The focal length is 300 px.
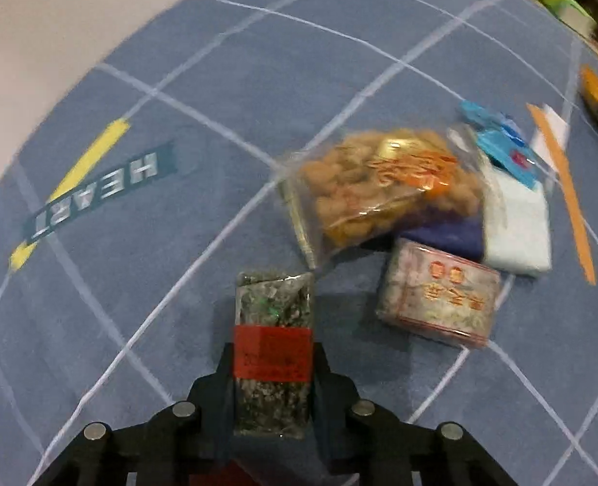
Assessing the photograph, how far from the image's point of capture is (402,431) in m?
0.063

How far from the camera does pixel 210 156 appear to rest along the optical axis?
15.8 centimetres

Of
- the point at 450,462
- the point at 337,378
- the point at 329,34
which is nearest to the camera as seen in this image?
the point at 450,462

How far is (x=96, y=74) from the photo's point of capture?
19.8cm

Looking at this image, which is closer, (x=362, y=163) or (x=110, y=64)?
(x=362, y=163)

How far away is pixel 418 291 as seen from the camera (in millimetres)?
107

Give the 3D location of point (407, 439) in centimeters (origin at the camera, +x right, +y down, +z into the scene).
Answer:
(3.2, 5.3, 6.6)

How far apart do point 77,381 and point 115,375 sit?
0.032 meters

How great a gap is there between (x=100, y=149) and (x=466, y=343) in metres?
0.243

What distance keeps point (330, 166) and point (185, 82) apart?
142mm

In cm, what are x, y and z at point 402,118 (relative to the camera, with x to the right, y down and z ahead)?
(6.2, -7.4, 15.8)

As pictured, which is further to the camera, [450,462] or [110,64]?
[110,64]

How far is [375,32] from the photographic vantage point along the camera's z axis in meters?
0.186

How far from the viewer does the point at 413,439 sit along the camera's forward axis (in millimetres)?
65

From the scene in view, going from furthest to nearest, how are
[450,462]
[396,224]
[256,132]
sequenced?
[256,132] → [396,224] → [450,462]

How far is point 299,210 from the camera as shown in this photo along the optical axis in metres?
0.112

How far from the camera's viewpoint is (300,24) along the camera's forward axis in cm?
19.2

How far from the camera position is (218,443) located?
0.208ft

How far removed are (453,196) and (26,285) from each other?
0.853ft

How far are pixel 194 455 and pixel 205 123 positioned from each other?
16.9cm

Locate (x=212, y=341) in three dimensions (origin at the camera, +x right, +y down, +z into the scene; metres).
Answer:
(-0.040, 0.045, 0.128)

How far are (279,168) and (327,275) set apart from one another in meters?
0.061

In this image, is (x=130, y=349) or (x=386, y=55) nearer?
(x=130, y=349)
